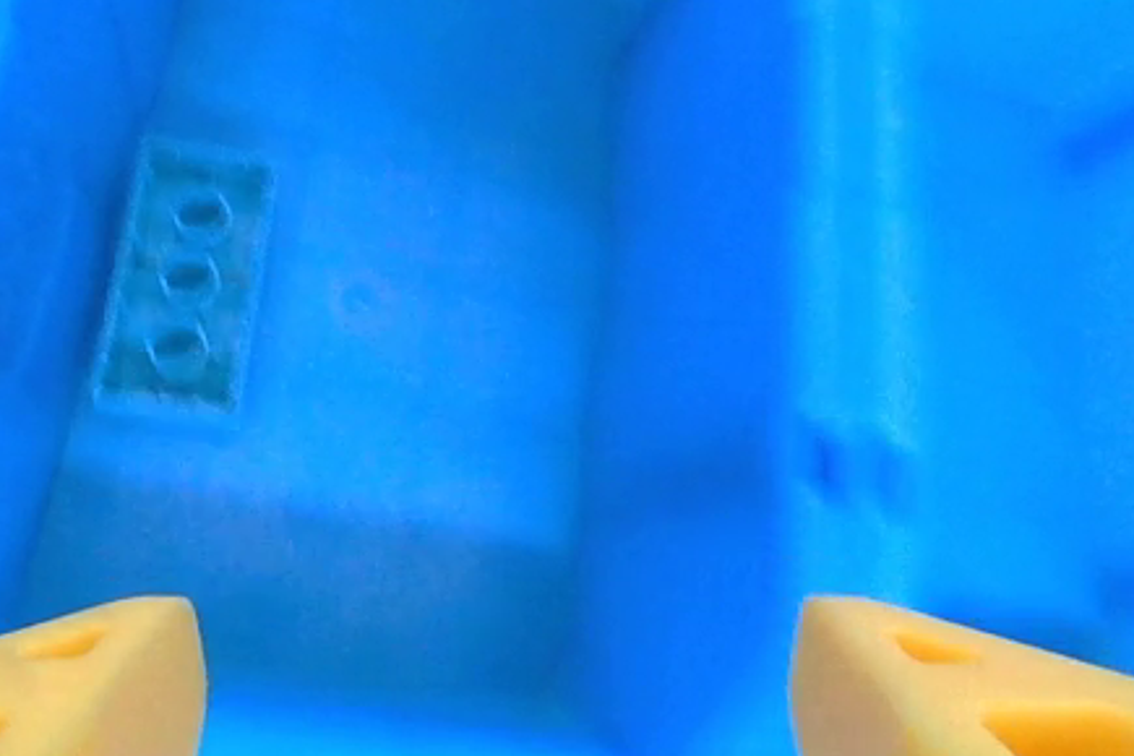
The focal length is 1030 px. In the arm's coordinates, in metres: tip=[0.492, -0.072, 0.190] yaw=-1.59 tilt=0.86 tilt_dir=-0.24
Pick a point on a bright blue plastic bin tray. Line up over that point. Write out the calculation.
Bright blue plastic bin tray: pixel (840, 165)
Spot straight below the gripper: (328, 674)
Offset right in the image ≈ 0.073 m
Offset up in the image ≈ 0.082 m
Image right, in the arm's axes = (cos(yaw), sin(yaw)) = (cos(-1.59), sin(-1.59)) = (-0.019, -1.000)
Image up, in the arm's axes = (-sin(yaw), cos(yaw)) = (1.000, -0.019)
Move = offset right * image right + offset up * image up = 0.073 * (-0.019, -1.000) + 0.082 * (1.000, -0.019) = (0.081, -0.075) m
Target = tip + move = (0.492, -0.072) + (0.081, -0.075) = (0.573, -0.147) m
Length of the move = sqrt(0.081^2 + (-0.075)^2) = 0.110 m
Lined up to begin with (within 0.02 m)? 0.110 >= 0.02, so no
